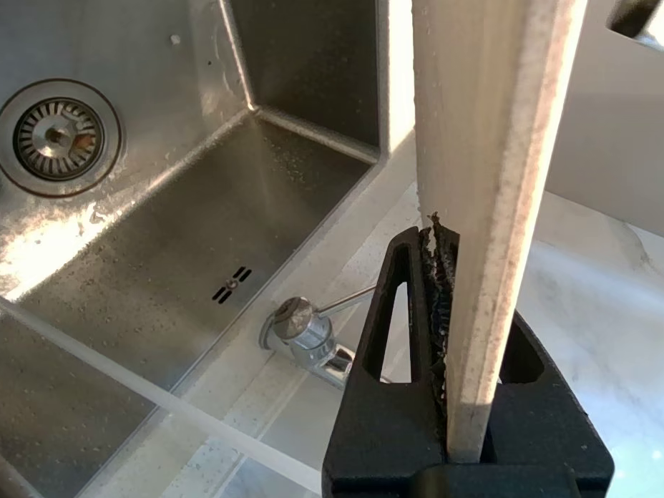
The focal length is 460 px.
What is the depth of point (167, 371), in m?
0.436
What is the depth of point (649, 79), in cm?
54.0
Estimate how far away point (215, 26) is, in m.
0.534
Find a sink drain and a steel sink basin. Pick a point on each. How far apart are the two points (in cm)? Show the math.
Sink drain: pixel (56, 134), depth ≈ 43.9 cm
Steel sink basin: pixel (139, 258), depth ≈ 50.0 cm
Gap in the image plane ≈ 12.8 cm
Depth gap = 50.0 - 43.9 = 6.1 cm
Straight-line distance = √(gap in the image plane² + depth gap²) = √(12.8² + 6.1²) = 14.2 cm
